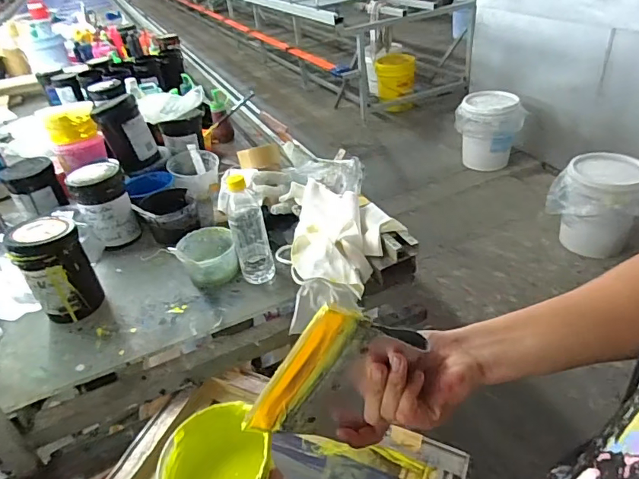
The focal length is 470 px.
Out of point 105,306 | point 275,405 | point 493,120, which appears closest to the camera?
point 275,405

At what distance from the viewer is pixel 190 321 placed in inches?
32.85

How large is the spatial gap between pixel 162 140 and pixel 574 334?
3.744ft

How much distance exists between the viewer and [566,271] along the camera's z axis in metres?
1.967

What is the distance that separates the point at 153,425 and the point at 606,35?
2415mm

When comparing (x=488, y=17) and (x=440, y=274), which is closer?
(x=440, y=274)

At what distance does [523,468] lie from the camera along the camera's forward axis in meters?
1.355

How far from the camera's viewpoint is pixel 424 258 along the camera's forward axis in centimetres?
224.8

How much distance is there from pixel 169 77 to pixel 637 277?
201.5 centimetres

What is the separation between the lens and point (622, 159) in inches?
78.12

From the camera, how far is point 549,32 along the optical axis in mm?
2450

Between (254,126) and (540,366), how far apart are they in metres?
1.361

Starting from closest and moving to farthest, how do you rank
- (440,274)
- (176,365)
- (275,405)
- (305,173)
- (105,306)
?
(275,405) → (176,365) → (105,306) → (305,173) → (440,274)

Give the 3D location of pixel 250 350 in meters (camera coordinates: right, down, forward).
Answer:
(-0.124, 0.201, 0.847)

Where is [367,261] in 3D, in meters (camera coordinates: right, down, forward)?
(0.092, 0.042, 0.905)

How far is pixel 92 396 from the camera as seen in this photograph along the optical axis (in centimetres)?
78.0

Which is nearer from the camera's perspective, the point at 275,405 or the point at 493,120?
the point at 275,405

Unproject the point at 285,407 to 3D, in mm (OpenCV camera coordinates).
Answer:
(-31, 154, 427)

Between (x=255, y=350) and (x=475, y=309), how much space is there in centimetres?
129.7

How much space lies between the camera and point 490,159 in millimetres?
2739

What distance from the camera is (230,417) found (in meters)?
0.486

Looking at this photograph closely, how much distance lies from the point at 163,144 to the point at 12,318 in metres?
0.583

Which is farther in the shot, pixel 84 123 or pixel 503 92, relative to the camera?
pixel 503 92
